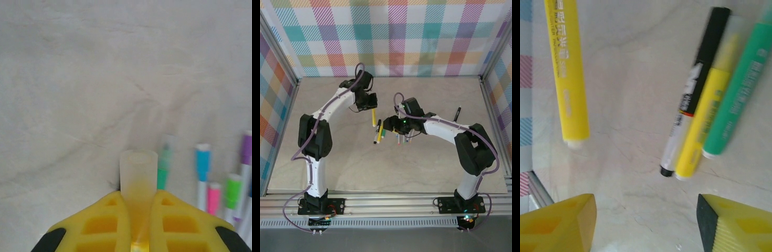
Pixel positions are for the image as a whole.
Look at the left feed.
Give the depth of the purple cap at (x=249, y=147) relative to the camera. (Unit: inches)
9.2 in

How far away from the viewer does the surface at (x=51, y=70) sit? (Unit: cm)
18.0 cm

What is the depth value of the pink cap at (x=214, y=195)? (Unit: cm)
22.8 cm

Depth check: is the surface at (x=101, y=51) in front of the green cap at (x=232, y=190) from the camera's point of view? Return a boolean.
true

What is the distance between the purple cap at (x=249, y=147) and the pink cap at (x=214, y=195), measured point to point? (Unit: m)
0.071 m

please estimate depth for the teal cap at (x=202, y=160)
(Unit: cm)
21.9 cm

